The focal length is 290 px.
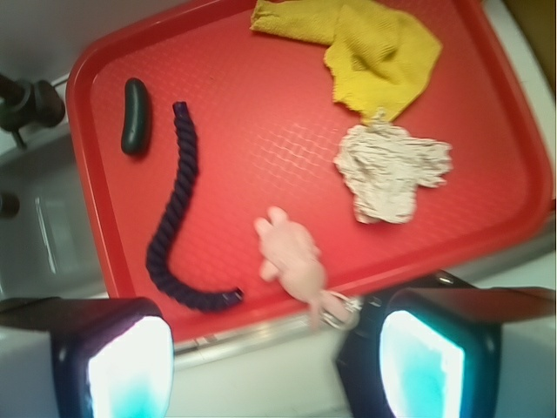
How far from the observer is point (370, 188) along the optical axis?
25.0 cm

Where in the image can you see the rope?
[172,218]

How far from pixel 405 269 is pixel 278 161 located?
150mm

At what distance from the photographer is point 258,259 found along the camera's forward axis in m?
0.271

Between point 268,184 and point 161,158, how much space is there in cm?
11.1

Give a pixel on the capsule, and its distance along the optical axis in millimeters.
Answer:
[135, 116], 270 millimeters

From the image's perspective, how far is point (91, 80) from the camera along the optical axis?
0.974 ft

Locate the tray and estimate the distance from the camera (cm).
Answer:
[487, 131], 25.5 cm

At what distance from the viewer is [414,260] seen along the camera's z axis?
0.250m

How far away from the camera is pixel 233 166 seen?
0.276 meters

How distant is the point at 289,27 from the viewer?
27.3cm

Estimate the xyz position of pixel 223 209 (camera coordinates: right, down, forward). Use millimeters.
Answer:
(-40, -4, 276)

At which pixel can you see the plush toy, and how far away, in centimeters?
(291,252), 24.5 centimeters

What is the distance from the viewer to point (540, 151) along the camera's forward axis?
0.790 feet

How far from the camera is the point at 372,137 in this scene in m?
0.255

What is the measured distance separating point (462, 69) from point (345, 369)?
301 millimetres

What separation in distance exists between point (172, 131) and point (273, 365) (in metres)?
0.248

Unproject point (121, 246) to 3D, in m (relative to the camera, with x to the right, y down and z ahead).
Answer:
(-0.145, 0.034, 0.286)
